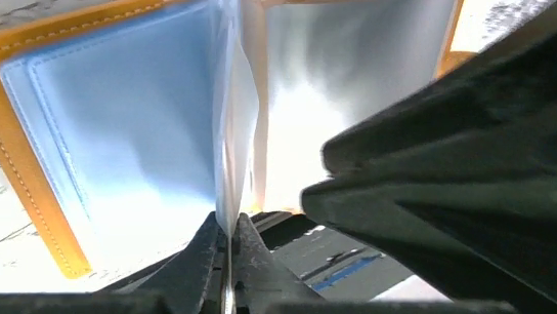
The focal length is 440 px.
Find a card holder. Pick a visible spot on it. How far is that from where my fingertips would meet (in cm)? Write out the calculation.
Where the fingertips would meet: pixel (228, 220), depth: about 14.9 cm
Card holder: pixel (161, 101), depth: about 14.1 cm
Ahead = object depth - fingertip depth = 14.1 - 14.9 = -0.8 cm
Right of the fingertips: about -2.1 cm
Down from the fingertips: about -3.9 cm
Total distance = sqrt(ahead^2 + right^2 + down^2) = sqrt((-0.8)^2 + (-2.1)^2 + (-3.9)^2) = 4.5 cm
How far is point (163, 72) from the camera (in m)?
0.136
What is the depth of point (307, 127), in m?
0.172
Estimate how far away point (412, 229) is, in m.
0.116
